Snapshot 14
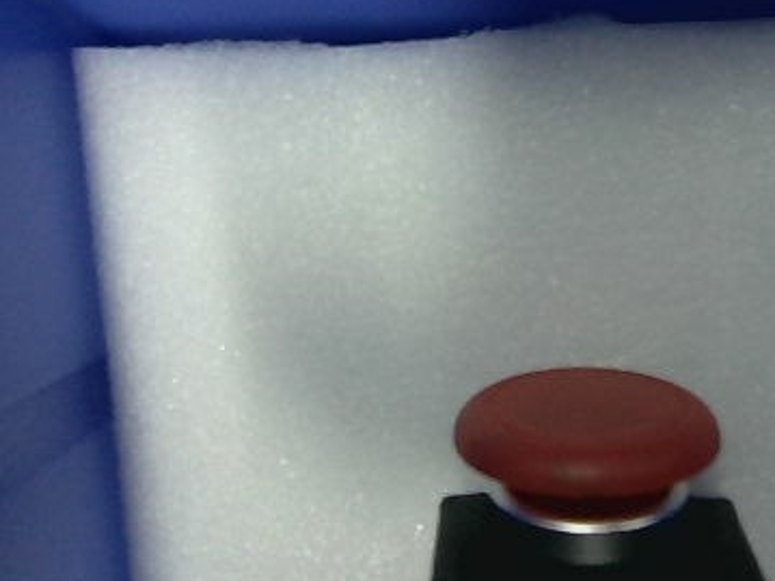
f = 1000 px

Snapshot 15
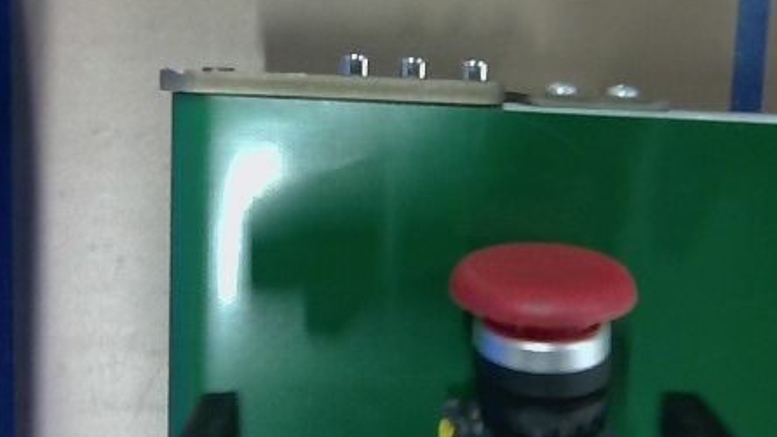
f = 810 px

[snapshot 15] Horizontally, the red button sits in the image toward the right.
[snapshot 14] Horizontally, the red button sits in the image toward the right.
